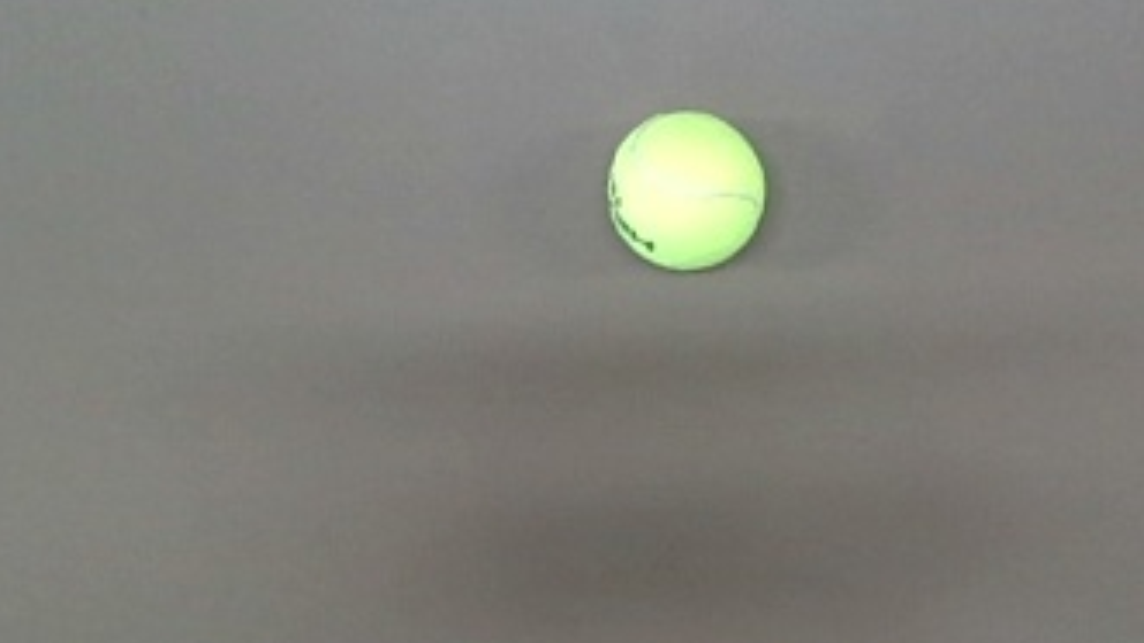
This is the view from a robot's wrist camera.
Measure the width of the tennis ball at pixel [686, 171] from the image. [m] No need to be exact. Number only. 0.06
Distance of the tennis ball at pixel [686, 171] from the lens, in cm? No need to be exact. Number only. 53
